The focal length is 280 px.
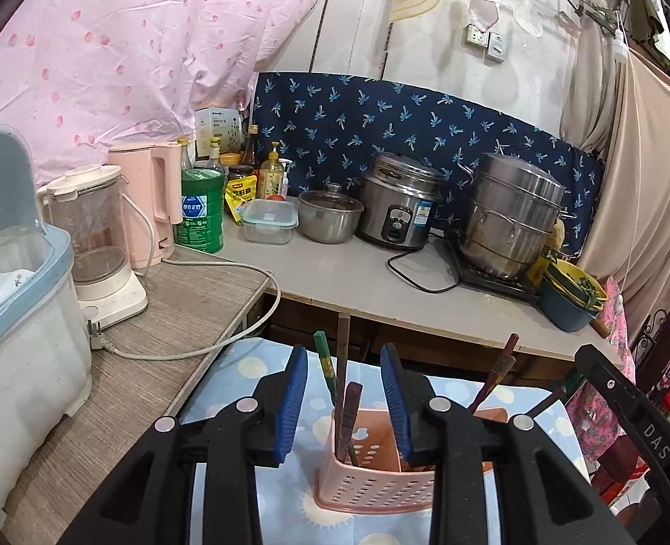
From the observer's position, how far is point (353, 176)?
102.8cm

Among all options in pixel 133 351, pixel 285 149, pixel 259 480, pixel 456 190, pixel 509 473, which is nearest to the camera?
pixel 509 473

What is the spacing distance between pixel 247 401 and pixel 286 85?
111.0cm

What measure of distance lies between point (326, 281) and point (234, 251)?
240 mm

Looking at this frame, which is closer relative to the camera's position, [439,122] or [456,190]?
[439,122]

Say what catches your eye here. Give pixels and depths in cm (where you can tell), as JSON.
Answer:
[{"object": "blender", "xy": [95, 237]}, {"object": "lidded steel pot", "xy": [331, 214], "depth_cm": 74.2}, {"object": "green bottle", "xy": [200, 209], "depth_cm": 55.1}, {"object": "blue patterned cloth", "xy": [260, 370]}, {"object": "pink kettle", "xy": [147, 195], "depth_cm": 42.5}, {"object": "grey worktop", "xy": [342, 273], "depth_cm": 65.6}]

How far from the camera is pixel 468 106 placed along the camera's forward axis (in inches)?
31.14

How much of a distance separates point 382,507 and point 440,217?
99.7 centimetres

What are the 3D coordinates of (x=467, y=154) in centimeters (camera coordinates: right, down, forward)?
(47.3, -42.8, 87.6)

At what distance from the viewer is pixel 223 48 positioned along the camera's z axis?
61.4 centimetres

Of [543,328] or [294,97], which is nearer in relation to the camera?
[543,328]

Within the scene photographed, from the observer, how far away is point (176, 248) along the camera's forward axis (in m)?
0.568

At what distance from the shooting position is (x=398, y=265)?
2.476ft

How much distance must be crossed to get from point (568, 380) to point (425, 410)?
1043mm

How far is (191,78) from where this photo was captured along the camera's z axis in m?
0.597

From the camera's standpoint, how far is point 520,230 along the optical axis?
0.603 meters

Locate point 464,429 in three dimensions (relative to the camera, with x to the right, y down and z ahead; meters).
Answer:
(0.035, 0.043, 0.063)

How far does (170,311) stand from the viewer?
1.308 ft
